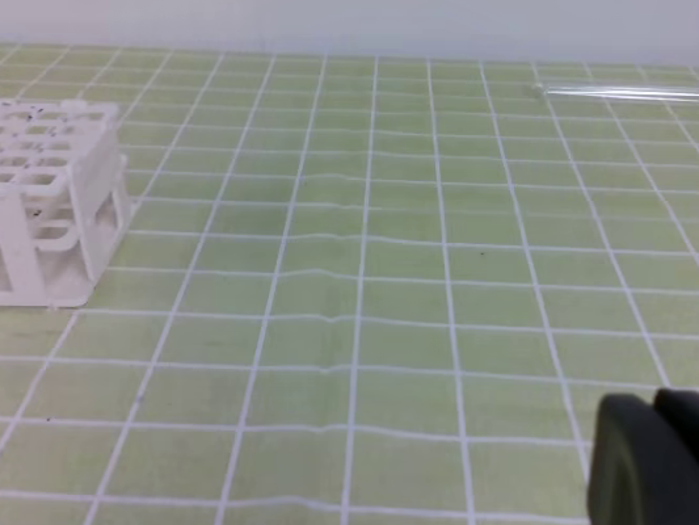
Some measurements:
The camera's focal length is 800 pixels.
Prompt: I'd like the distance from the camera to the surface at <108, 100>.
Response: 64.4 centimetres.

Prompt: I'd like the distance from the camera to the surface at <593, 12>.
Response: 73.1 centimetres.

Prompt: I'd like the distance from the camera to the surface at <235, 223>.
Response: 47.9 centimetres.

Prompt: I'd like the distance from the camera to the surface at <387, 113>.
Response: 63.3 centimetres.

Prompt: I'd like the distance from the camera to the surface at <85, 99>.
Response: 64.6 centimetres.

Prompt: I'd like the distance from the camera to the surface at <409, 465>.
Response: 31.8 centimetres.

